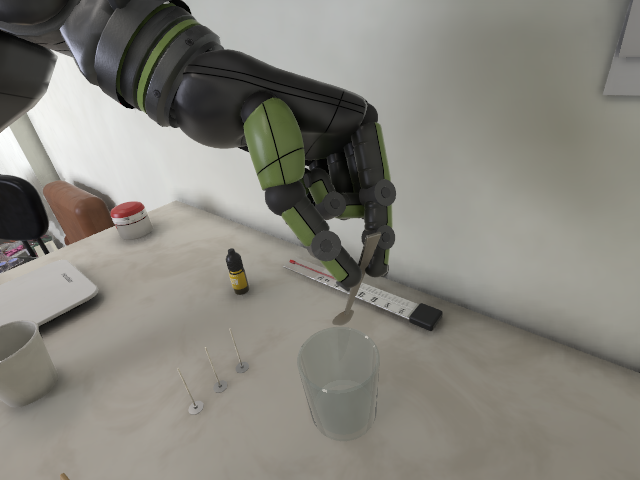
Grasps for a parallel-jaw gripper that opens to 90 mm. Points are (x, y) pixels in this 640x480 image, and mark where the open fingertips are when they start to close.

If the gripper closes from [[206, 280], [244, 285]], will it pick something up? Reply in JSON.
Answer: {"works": false, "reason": "misses"}

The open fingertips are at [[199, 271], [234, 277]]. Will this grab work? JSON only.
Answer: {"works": false, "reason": "slips"}

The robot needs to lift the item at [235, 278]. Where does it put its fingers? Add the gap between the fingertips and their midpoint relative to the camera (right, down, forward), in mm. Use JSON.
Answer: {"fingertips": [[223, 272], [248, 267]], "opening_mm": 35, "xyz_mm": [-117, 42, 483]}

